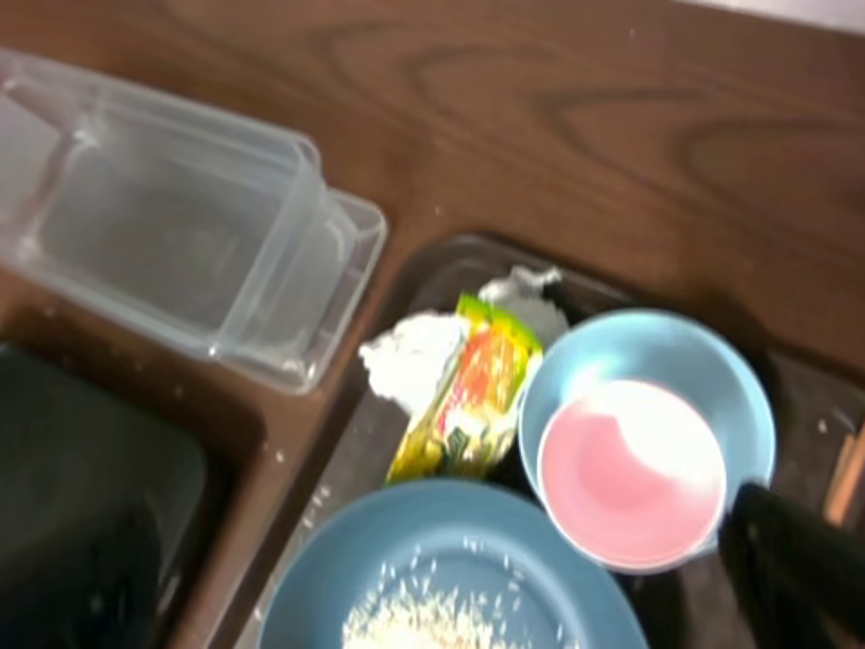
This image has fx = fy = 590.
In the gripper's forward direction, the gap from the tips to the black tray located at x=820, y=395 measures 19.6cm.
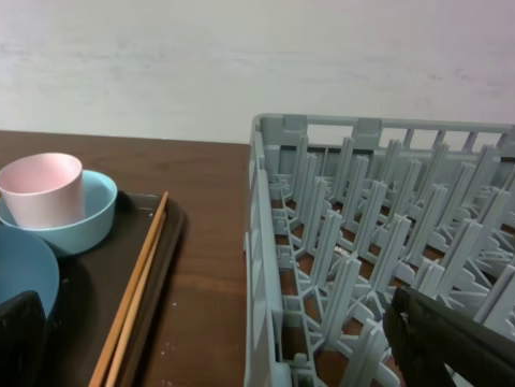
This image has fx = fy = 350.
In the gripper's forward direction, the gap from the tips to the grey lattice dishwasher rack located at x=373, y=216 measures 22.0cm.
